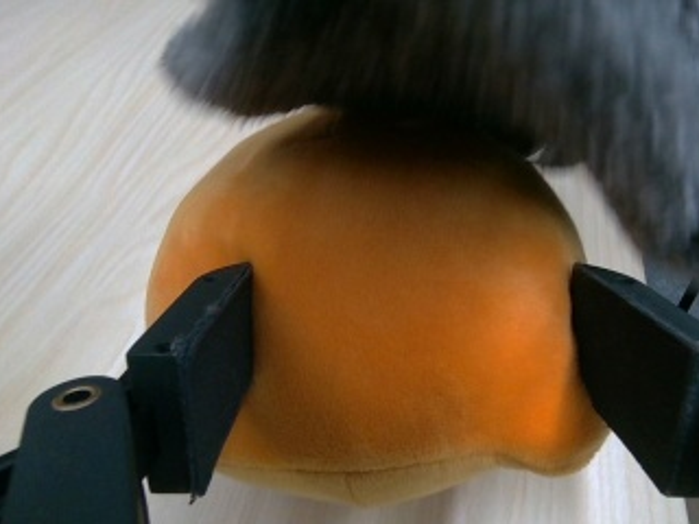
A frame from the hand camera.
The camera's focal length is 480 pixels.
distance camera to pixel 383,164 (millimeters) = 90
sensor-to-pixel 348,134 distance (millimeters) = 94
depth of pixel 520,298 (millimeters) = 84
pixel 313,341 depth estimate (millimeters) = 88
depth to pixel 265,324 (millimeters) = 91
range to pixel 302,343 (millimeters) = 88
